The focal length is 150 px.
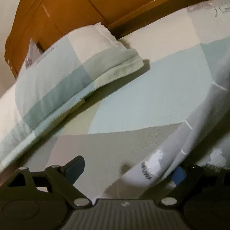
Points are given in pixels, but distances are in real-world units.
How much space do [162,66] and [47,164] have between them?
35.8 cm

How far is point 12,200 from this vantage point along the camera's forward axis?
49 mm

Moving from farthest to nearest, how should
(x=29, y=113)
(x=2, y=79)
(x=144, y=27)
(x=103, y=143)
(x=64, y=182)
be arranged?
(x=2, y=79)
(x=144, y=27)
(x=29, y=113)
(x=103, y=143)
(x=64, y=182)

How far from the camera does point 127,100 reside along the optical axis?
0.28m

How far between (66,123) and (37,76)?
0.517 ft

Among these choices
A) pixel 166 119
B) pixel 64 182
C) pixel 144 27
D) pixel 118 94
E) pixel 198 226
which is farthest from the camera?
pixel 144 27

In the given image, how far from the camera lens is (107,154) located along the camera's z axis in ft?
0.76

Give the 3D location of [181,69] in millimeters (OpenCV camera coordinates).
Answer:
(115, -81, 234)

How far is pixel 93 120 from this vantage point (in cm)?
32.1

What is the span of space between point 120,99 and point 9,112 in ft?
1.24

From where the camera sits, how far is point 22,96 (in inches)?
15.07

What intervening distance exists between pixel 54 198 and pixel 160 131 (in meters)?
0.16

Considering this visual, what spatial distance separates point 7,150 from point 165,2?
78.0 centimetres

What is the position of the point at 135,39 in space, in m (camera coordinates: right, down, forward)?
(0.066, -0.263, 0.468)

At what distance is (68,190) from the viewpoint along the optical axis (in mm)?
69

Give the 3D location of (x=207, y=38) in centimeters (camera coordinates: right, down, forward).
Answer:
(18.4, -16.3, 23.4)

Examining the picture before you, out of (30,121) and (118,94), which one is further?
(30,121)

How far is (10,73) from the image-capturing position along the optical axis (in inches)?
63.04

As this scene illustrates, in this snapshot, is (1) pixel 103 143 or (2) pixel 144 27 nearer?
(1) pixel 103 143

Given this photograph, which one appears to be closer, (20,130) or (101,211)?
(101,211)

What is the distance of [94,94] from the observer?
15.44 inches

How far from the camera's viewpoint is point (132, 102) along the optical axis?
0.881 ft

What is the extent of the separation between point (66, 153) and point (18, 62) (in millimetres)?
1199
